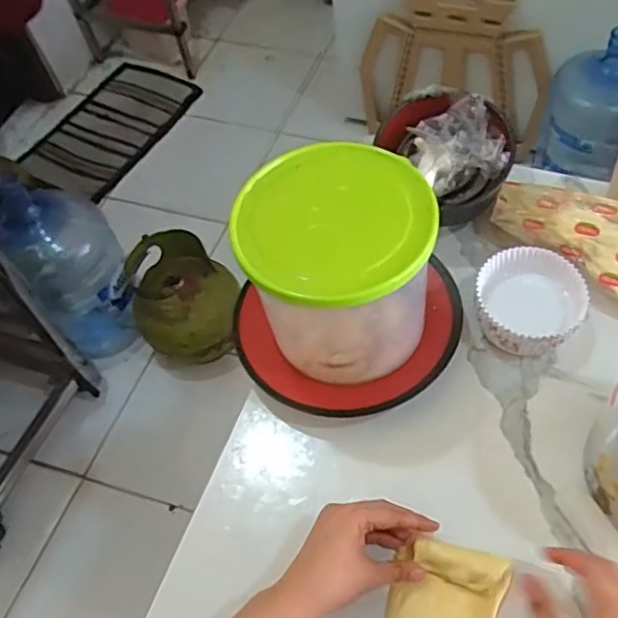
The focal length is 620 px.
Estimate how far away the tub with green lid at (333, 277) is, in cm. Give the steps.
Opposite edges: (335, 141), (335, 384)
True size ~ 20.9 cm
Size in pixels = 384 - 141 = 243 px
Depth = focal length * true size / size in pixels = 620 * 20.9 / 243 = 53.3 cm
